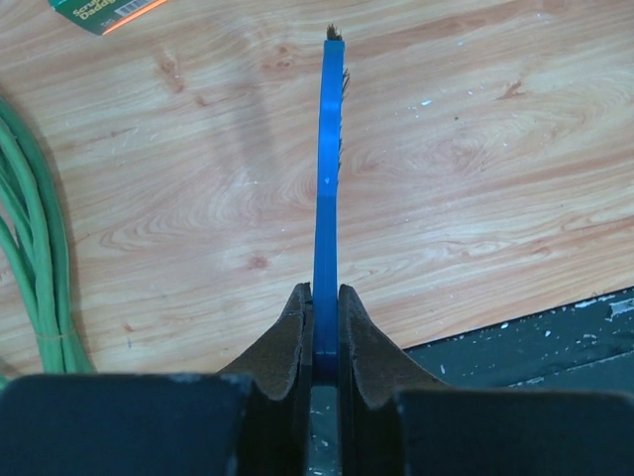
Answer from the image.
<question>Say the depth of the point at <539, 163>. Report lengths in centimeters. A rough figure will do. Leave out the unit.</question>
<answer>37</answer>
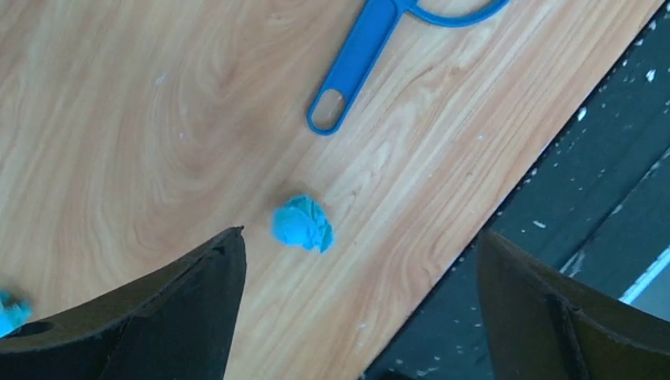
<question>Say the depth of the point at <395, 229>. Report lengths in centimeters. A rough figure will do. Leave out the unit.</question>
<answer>29</answer>
